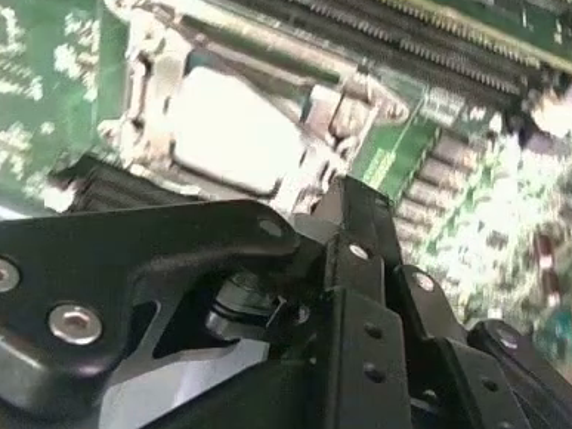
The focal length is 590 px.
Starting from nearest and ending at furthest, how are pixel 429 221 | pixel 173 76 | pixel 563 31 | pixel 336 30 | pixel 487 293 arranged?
pixel 563 31 < pixel 336 30 < pixel 173 76 < pixel 429 221 < pixel 487 293

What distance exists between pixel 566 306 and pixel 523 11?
0.452ft

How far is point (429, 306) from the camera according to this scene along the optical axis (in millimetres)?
115

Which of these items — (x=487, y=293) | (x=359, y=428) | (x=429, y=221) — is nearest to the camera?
(x=359, y=428)

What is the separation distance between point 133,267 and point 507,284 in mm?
192

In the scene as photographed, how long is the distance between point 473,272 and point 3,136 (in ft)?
0.666

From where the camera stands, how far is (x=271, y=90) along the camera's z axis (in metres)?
0.193

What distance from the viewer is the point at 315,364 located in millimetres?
85

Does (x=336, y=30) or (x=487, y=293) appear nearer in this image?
(x=336, y=30)

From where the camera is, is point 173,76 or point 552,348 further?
point 552,348

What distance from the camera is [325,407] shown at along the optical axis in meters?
0.071

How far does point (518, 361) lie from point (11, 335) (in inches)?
3.42

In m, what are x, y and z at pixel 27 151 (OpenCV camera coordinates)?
(-0.108, -0.026, 0.251)

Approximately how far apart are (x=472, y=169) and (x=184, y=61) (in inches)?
4.11

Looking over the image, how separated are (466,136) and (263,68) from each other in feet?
0.232

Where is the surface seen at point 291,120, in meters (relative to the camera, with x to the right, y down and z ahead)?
(0.002, -0.031, 0.198)

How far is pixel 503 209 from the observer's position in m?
0.212

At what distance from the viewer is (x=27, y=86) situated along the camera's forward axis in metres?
0.226

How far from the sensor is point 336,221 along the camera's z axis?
137mm

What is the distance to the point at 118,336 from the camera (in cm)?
7.4

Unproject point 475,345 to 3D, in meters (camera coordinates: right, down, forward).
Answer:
(0.038, 0.026, 0.115)

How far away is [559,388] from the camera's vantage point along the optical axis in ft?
0.344

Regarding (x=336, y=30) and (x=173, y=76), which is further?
(x=173, y=76)
